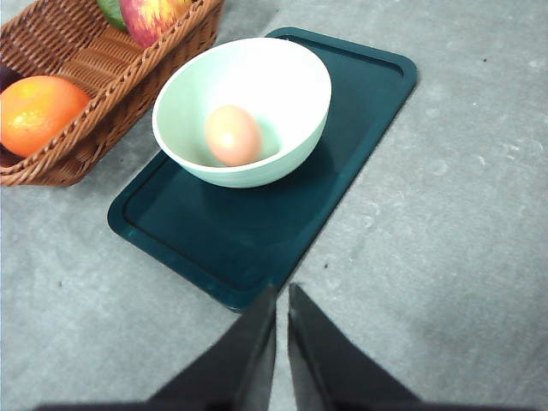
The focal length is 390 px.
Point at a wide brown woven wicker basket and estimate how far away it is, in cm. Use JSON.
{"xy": [57, 38], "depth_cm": 41.8}
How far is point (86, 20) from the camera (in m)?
0.432
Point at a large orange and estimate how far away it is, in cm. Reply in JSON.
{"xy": [38, 106], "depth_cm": 30.7}
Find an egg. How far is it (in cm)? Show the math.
Pixel: (233, 132)
Edge pixels: (207, 138), (260, 131)
Size in the image = √((260 − 207)² + (138 − 131)²) = 53 px
Real size ≈ 4.1 cm
Depth = focal length × real size ÷ size in the image = 390 × 4.1 ÷ 53 = 30.2 cm
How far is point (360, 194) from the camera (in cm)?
29.7
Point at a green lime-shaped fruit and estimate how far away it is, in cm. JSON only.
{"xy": [113, 16], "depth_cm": 39.8}
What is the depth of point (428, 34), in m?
0.373
